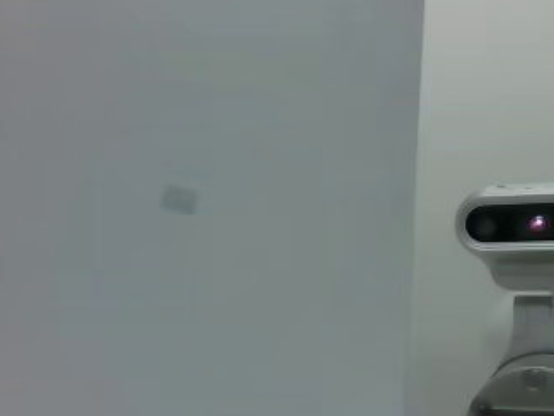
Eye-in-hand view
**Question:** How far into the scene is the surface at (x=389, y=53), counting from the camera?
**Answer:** 807 mm

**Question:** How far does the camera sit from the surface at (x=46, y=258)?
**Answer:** 852 mm

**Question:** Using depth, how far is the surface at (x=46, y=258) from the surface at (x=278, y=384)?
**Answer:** 219 mm

